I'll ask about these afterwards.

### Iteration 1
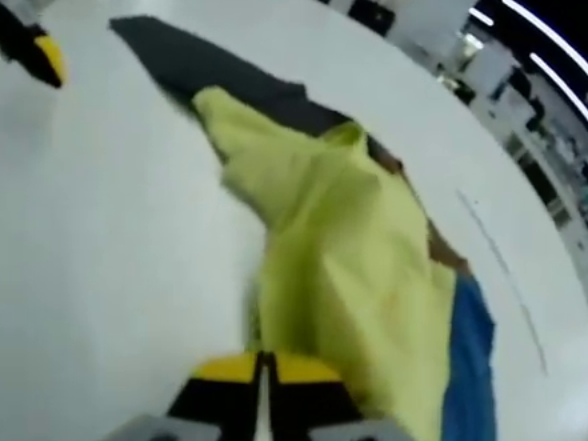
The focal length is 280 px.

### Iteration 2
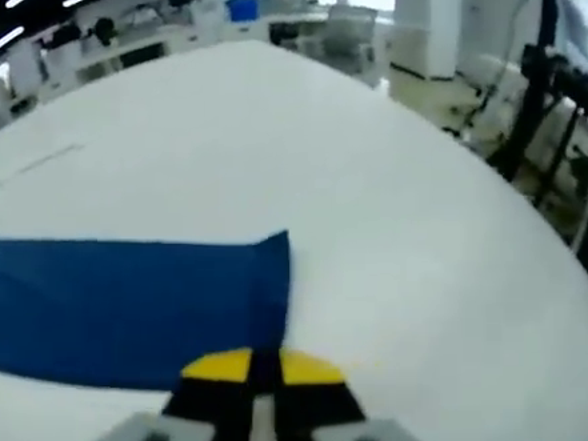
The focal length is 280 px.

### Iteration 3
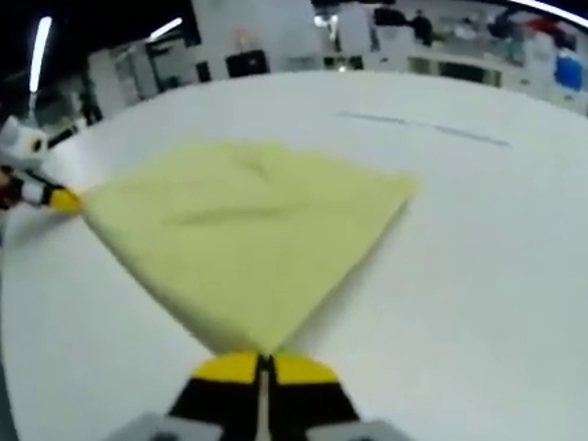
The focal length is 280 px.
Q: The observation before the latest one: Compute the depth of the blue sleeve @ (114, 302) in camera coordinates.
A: It's about 13.2 centimetres away.
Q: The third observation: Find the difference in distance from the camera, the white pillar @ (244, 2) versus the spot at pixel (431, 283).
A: Depth difference is 210.8 centimetres.
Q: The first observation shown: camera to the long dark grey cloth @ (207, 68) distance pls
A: The camera is 26.7 centimetres from the long dark grey cloth @ (207, 68).
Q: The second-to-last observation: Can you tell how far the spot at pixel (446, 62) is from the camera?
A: It's 306.0 centimetres away.
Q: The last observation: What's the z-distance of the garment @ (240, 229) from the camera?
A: 20.2 centimetres or so.
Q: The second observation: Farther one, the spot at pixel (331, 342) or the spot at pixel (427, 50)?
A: The spot at pixel (427, 50) is the more distant one.
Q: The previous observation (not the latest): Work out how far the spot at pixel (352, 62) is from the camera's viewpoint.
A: Roughly 194.3 centimetres.
